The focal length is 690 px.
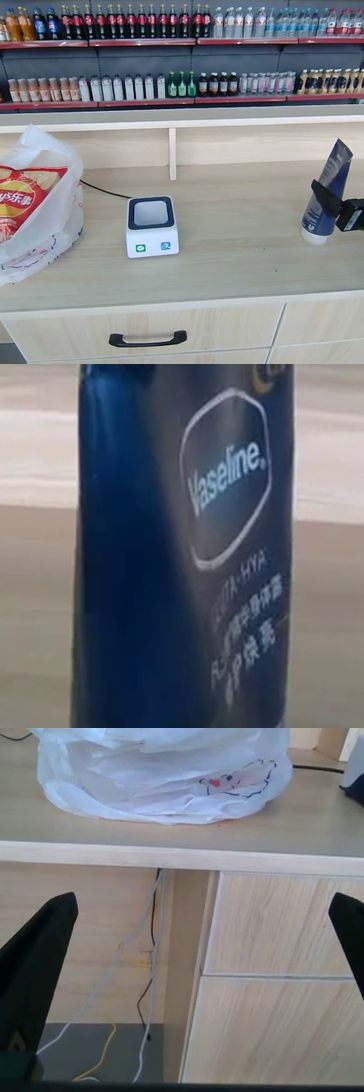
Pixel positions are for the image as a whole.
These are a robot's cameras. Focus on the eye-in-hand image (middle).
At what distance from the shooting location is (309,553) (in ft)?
1.45

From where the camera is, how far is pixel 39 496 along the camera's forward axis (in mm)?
483

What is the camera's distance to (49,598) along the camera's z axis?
37.4 cm

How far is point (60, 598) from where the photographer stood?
0.38 m

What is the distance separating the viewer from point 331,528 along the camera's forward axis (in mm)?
478

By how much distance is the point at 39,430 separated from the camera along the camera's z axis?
1.514ft
